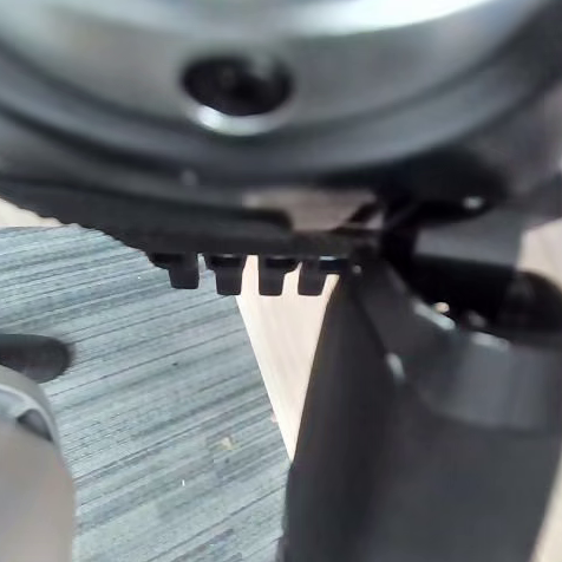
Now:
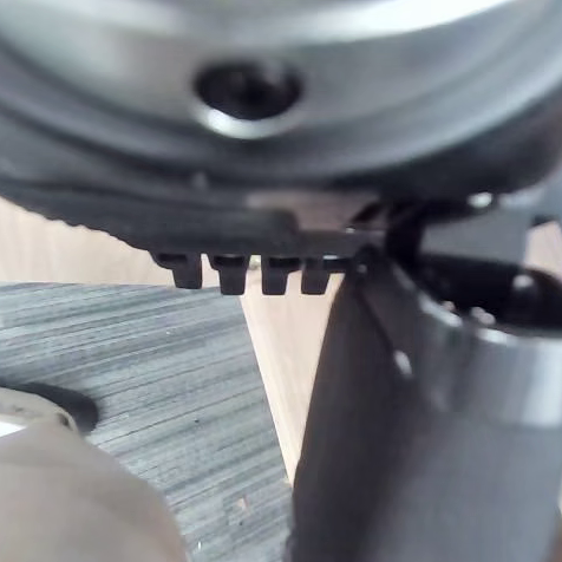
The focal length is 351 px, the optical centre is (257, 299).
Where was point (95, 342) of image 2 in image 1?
[62, 289]
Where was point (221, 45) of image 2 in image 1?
moved
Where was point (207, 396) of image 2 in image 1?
[184, 339]
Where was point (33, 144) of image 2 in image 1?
moved
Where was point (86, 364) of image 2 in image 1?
[54, 310]
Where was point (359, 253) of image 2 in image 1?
on the gripper
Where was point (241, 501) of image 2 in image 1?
[226, 439]
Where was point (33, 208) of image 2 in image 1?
on the gripper
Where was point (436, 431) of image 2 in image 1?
moved
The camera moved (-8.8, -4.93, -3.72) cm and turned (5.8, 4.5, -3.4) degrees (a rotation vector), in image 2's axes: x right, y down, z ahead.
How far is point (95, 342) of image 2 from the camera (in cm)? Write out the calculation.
Match in image 1: (62, 289)
Lens distortion: small
Without the rotation = (62, 289) rotated by (-5.8, -4.5, 3.4) degrees = (24, 312)
Parallax in x = 24 - 95 = -71 px
Pixels from centre = 24 - 257 = -233 px
Depth = (focal length * move right - pixels from centre * move ahead) / parallax = (351 * (-8.8) - (-233) * (-3.72)) / (-71) = (-3088.8 - 866.76) / (-71) = -3955.56 / (-71) = 55.7 cm
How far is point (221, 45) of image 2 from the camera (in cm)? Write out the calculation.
Match in image 1: it moved, so can't triangulate
Depth ≈ 4.3 cm
